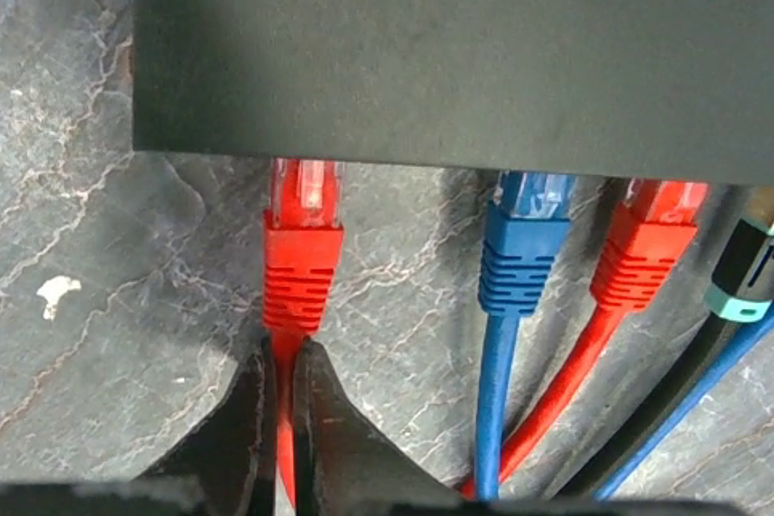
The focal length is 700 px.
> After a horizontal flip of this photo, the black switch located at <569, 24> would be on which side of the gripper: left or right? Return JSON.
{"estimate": "left"}
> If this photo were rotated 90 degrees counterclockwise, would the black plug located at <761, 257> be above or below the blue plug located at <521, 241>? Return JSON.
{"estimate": "above"}
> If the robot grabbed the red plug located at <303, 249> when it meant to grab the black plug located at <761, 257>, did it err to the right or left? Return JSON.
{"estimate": "left"}
